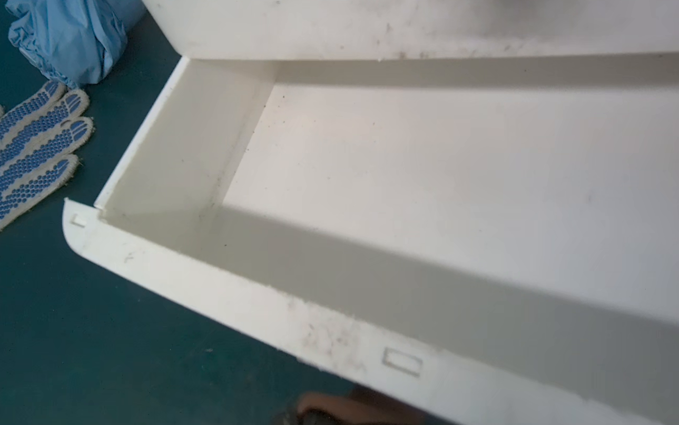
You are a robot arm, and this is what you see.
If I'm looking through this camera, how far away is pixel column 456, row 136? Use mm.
Depth: 188 mm.
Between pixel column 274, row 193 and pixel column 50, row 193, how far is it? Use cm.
The distance is about 18.2 cm.
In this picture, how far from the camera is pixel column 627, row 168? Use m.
Around 0.170 m.
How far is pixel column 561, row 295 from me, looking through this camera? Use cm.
Around 15.1 cm.
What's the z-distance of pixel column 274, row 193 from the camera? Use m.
It's roughly 0.191 m from the lens.
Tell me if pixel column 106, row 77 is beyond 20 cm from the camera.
yes
